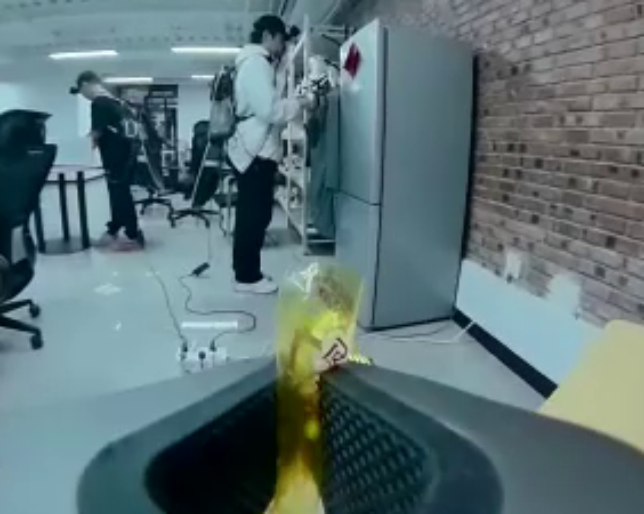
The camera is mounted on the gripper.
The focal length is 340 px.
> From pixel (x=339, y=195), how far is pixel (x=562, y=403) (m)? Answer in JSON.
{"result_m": 1.76}
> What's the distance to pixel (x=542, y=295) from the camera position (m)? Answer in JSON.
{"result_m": 1.36}
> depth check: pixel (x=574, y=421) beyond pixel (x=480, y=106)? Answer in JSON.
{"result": false}
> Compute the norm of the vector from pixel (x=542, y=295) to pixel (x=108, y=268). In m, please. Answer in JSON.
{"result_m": 2.75}
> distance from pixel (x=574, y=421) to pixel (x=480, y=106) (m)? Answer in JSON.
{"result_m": 1.69}
